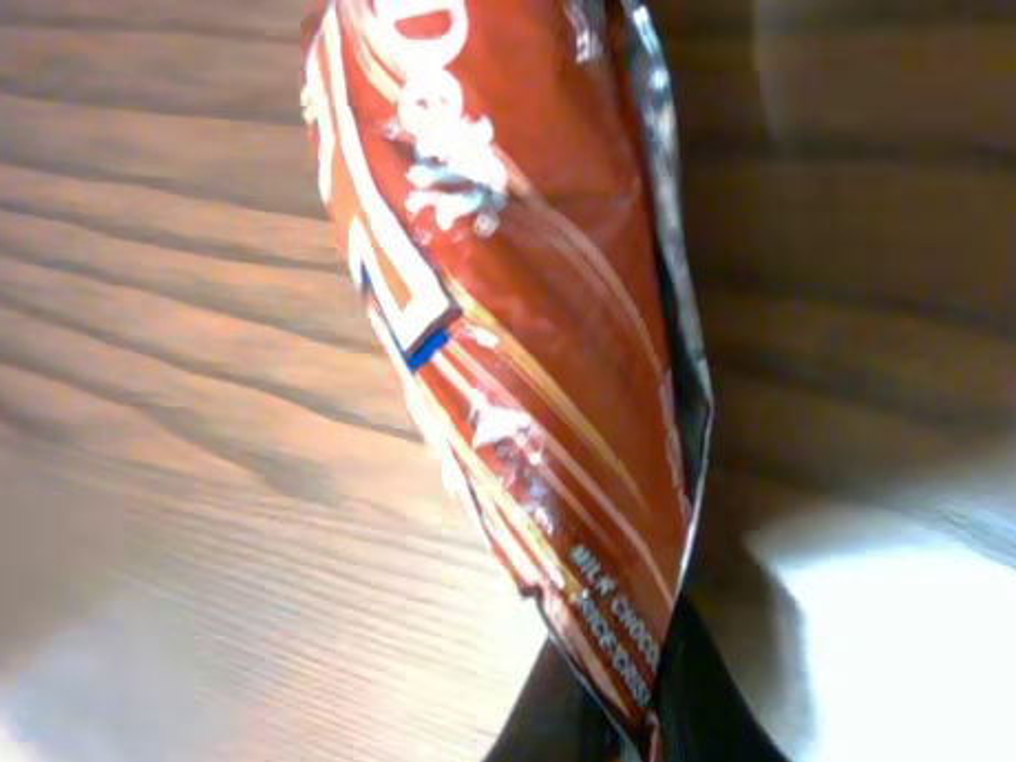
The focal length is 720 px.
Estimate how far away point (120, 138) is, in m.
0.116
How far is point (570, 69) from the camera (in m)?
0.064
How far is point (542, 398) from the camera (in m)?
0.069
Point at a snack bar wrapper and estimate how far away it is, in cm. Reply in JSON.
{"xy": [489, 102], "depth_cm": 6.2}
